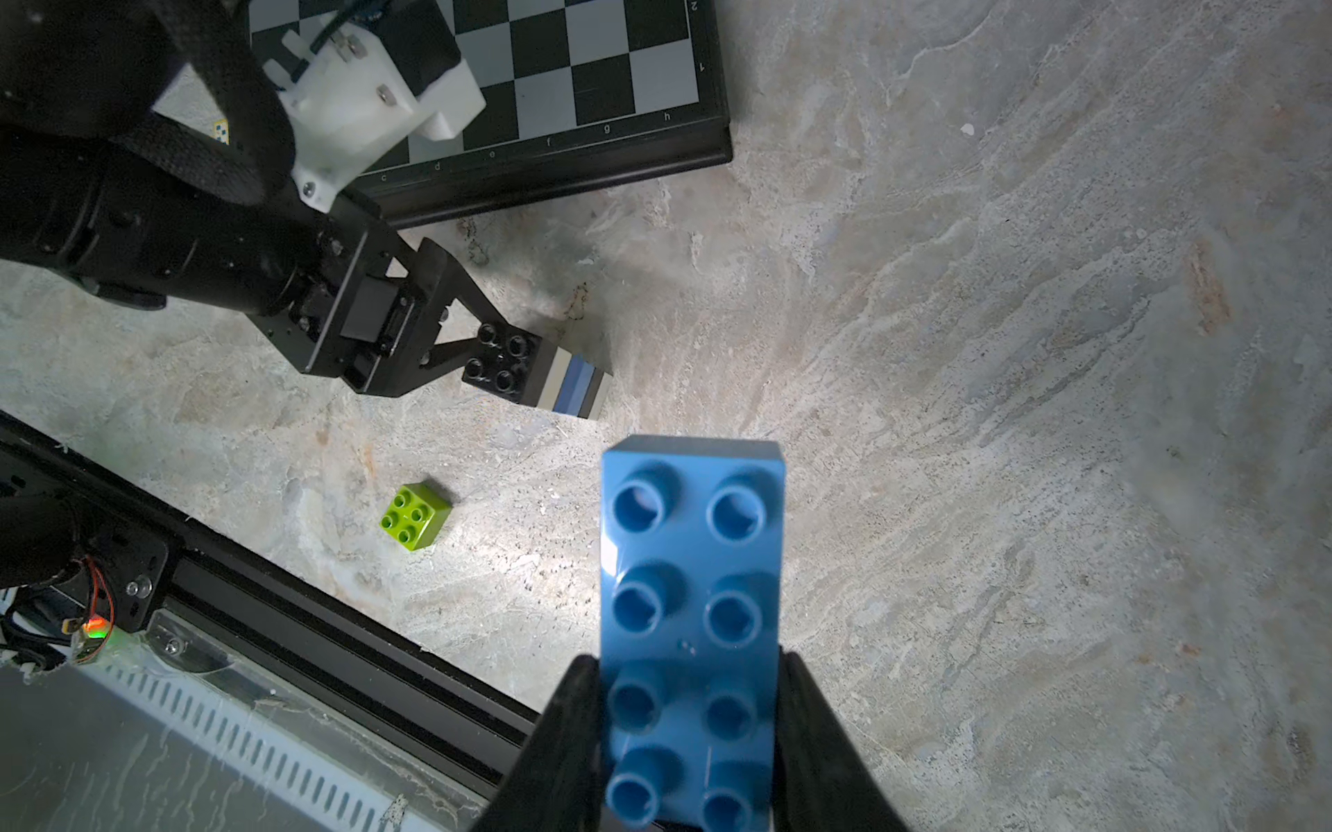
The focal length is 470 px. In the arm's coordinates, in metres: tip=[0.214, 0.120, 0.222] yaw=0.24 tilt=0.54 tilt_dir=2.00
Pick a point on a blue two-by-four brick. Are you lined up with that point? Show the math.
Blue two-by-four brick: at (692, 576)
Spot straight below the gripper: (681, 677)
Offset right in the image ≈ 0.004 m
Offset up in the image ≈ 0.025 m
Image right, in the arm's axes = (cos(yaw), sin(yaw)) = (cos(0.24), sin(0.24)) = (0.971, 0.238)
Image up, in the arm's axes = (-sin(yaw), cos(yaw)) = (-0.238, 0.971)
Move = offset right * image right + offset up * image up = 0.004 * (0.971, 0.238) + 0.025 * (-0.238, 0.971) = (-0.002, 0.025) m
New position = tip + move = (0.214, 0.120) + (-0.002, 0.025) = (0.212, 0.145) m
Distance to move = sqrt((-0.002)^2 + 0.025^2) = 0.025 m
Lined up (within 0.02 m)? 0.025 >= 0.02, so no
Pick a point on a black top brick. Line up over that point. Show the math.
Black top brick: at (505, 356)
Spot straight below the gripper: (681, 677)
Offset right in the image ≈ -0.123 m
Offset up in the image ≈ 0.092 m
Image right, in the arm's axes = (cos(yaw), sin(yaw)) = (cos(0.24), sin(0.24)) = (0.971, 0.238)
Image up, in the arm's axes = (-sin(yaw), cos(yaw)) = (-0.238, 0.971)
Move = offset right * image right + offset up * image up = -0.123 * (0.971, 0.238) + 0.092 * (-0.238, 0.971) = (-0.141, 0.060) m
New position = tip + move = (0.214, 0.120) + (-0.141, 0.060) = (0.073, 0.180) m
Distance to move = sqrt((-0.141)^2 + 0.060^2) = 0.153 m
Lined up before moving (within 0.02 m)? 0.153 >= 0.02, so no
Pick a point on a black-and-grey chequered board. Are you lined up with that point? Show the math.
Black-and-grey chequered board: at (576, 64)
Spot straight below the gripper: (681, 677)
Offset right in the image ≈ -0.091 m
Offset up in the image ≈ 0.272 m
Image right, in the arm's axes = (cos(yaw), sin(yaw)) = (cos(0.24), sin(0.24)) = (0.971, 0.238)
Image up, in the arm's axes = (-sin(yaw), cos(yaw)) = (-0.238, 0.971)
Move = offset right * image right + offset up * image up = -0.091 * (0.971, 0.238) + 0.272 * (-0.238, 0.971) = (-0.153, 0.242) m
New position = tip + move = (0.214, 0.120) + (-0.153, 0.242) = (0.061, 0.362) m
Distance to move = sqrt((-0.153)^2 + 0.242^2) = 0.286 m
Lined up (within 0.02 m)? 0.286 >= 0.02, so no
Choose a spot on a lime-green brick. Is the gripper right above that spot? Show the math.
Lime-green brick: at (417, 517)
Spot straight below the gripper: (681, 677)
Offset right in the image ≈ -0.206 m
Offset up in the image ≈ -0.004 m
Image right, in the arm's axes = (cos(yaw), sin(yaw)) = (cos(0.24), sin(0.24)) = (0.971, 0.238)
Image up, in the arm's axes = (-sin(yaw), cos(yaw)) = (-0.238, 0.971)
Move = offset right * image right + offset up * image up = -0.206 * (0.971, 0.238) + (-0.004) * (-0.238, 0.971) = (-0.199, -0.053) m
New position = tip + move = (0.214, 0.120) + (-0.199, -0.053) = (0.015, 0.067) m
Distance to move = sqrt((-0.199)^2 + (-0.053)^2) = 0.206 m
Lined up (within 0.02 m)? 0.206 >= 0.02, so no
